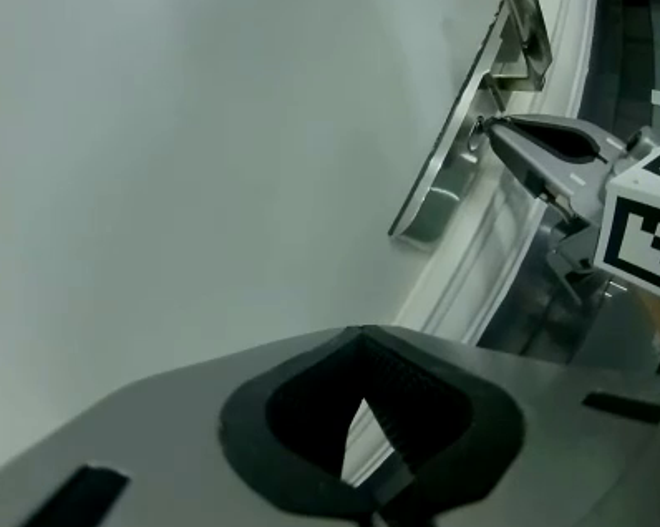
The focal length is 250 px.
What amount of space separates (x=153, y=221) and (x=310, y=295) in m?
0.124

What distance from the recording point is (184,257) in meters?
0.139

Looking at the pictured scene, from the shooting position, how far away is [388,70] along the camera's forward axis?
5.39 inches

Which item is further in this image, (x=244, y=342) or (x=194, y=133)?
(x=244, y=342)

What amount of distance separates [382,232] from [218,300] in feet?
0.453

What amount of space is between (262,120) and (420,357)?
0.446ft

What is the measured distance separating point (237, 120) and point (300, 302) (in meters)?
0.139

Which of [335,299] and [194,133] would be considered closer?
[194,133]

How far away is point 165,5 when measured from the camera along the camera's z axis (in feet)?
0.221

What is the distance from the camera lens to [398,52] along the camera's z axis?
0.132 meters

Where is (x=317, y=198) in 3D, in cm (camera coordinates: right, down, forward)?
(-0.9, -4.4, 16.4)

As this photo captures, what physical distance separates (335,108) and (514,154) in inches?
5.84

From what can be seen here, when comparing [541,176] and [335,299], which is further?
[335,299]

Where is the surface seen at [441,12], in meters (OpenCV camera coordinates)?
(0.089, -0.202, 0.126)

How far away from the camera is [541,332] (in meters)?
0.433

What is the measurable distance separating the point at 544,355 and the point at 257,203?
0.637 meters

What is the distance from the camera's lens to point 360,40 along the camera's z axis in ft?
0.385

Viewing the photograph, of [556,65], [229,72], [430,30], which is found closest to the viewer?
[229,72]

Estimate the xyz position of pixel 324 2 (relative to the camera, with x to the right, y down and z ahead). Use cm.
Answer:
(-0.8, -14.8, 9.5)

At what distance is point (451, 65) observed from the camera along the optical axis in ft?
0.520

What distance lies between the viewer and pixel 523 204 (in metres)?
0.253

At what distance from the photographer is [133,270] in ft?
0.418

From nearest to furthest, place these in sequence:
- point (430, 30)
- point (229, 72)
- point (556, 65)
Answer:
1. point (229, 72)
2. point (430, 30)
3. point (556, 65)
